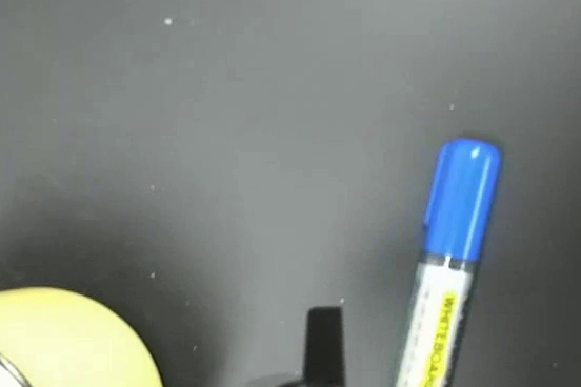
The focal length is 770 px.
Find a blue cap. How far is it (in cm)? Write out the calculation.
Pixel: (471, 158)
Endpoints: (448, 256), (474, 140)
Size in pixels = sqrt((474 - 448)^2 + (256 - 140)^2) = 119 px
Actual size ≈ 3.7 cm
Depth = focal length * actual size / size in pixels = 770 * 3.7 / 119 = 23.9 cm
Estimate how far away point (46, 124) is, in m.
0.267
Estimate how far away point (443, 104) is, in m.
0.249
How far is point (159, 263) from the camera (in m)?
0.267
